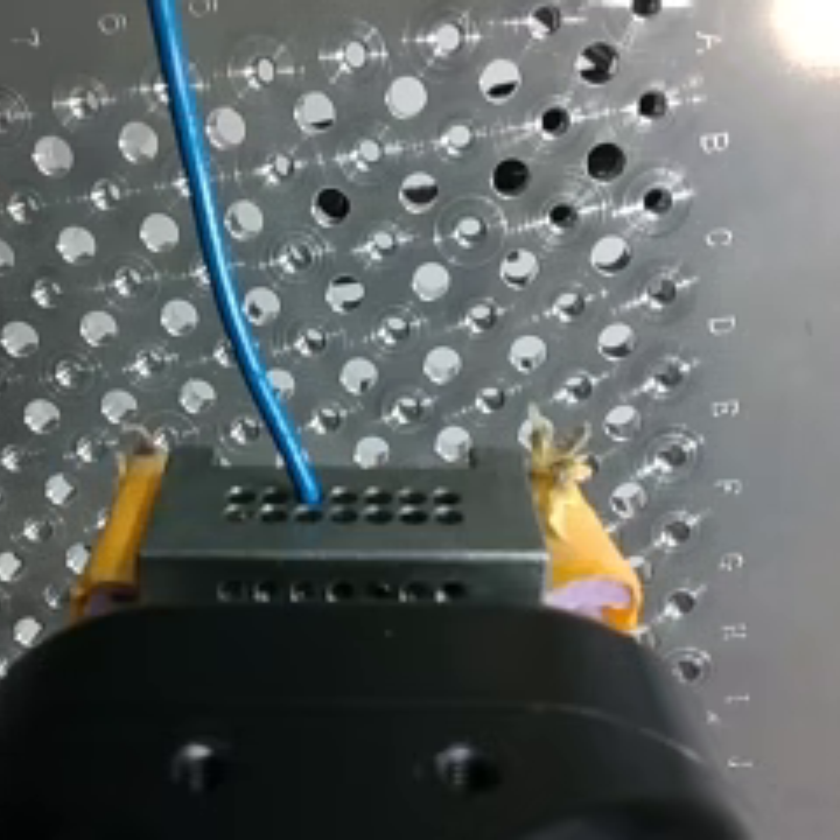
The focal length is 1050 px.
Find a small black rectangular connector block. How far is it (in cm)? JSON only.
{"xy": [418, 533], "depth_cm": 10.9}
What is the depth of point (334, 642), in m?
0.086
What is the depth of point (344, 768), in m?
0.073
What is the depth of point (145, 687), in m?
0.081
